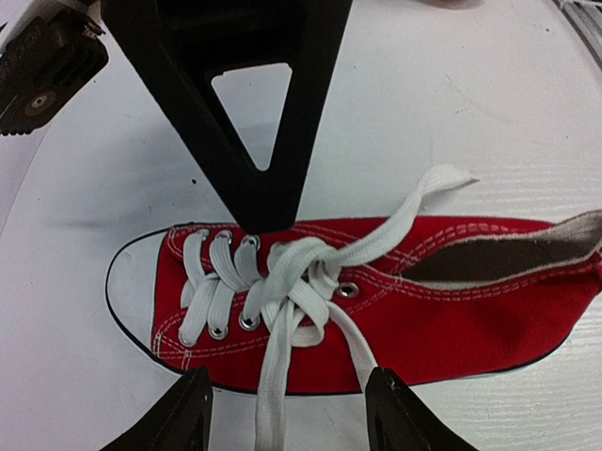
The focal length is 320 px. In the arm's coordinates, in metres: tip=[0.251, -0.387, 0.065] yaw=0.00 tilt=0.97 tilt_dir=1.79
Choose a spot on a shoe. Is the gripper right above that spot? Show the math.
Shoe: at (434, 298)
Going straight down, the gripper lands at: (317, 380)
Error right in the picture ~ 0.050 m
Error up in the picture ~ 0.028 m
Picture right, in the arm's axes = (cos(yaw), sin(yaw)) = (cos(0.00), sin(0.00)) = (1.000, 0.000)
Picture up, in the arm's axes = (-sin(yaw), cos(yaw)) = (0.000, 1.000)
Move = error right * picture right + error up * picture up = 0.050 * (1.000, 0.000) + 0.028 * (0.000, 1.000) = (0.050, 0.028) m
Goal = tip + move = (0.251, -0.387) + (0.050, 0.028) = (0.301, -0.359) m
Length of the move = sqrt(0.050**2 + 0.028**2) = 0.057 m
Lined up (within 0.02 m)? 0.057 >= 0.02, so no
